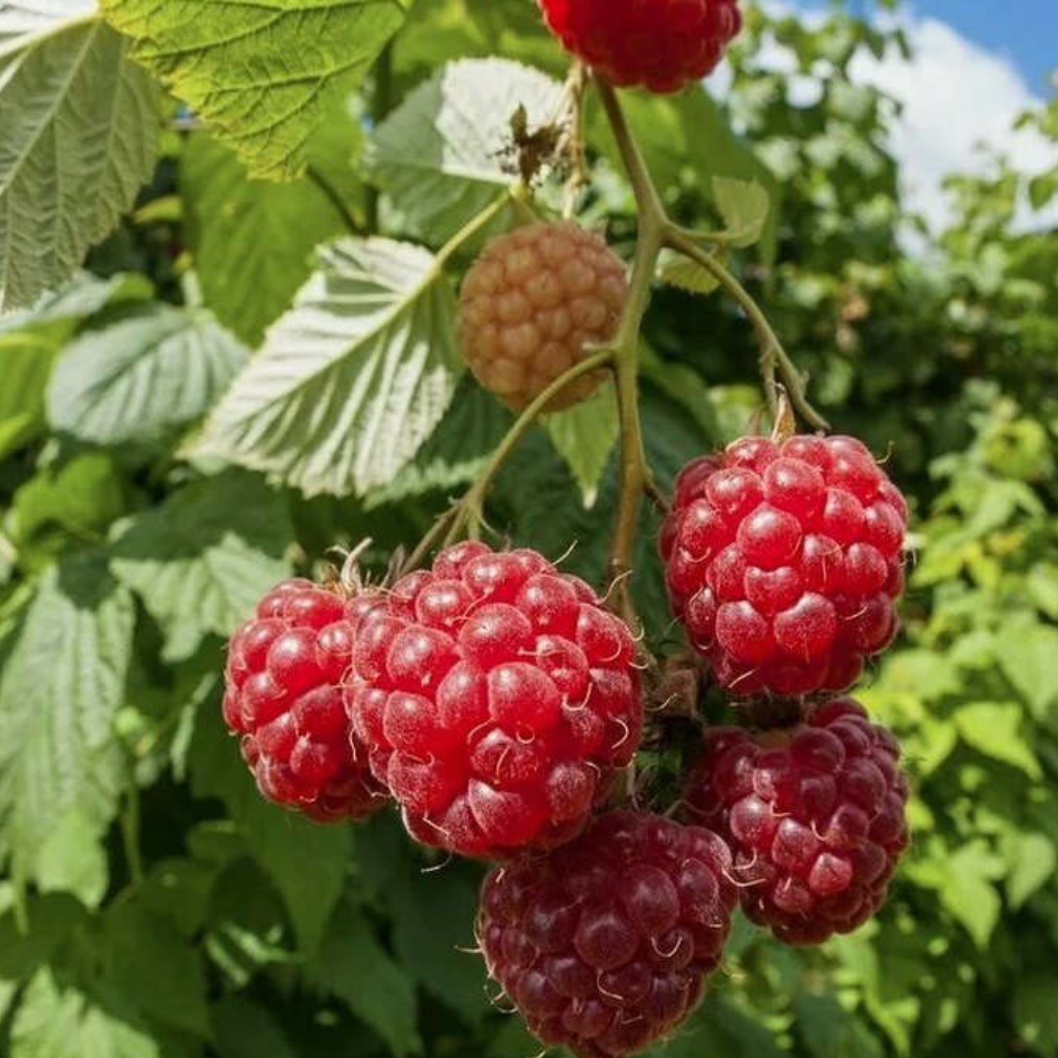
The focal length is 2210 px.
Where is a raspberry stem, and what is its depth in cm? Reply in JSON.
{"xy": [760, 329], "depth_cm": 17.0}
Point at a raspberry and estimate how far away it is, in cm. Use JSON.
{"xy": [492, 700], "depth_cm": 15.9}
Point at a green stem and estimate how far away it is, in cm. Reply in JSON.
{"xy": [629, 356], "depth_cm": 17.1}
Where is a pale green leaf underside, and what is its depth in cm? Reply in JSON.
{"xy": [345, 373], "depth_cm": 21.6}
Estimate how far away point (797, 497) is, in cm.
16.4
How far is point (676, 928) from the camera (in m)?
0.165
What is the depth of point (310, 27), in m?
0.170
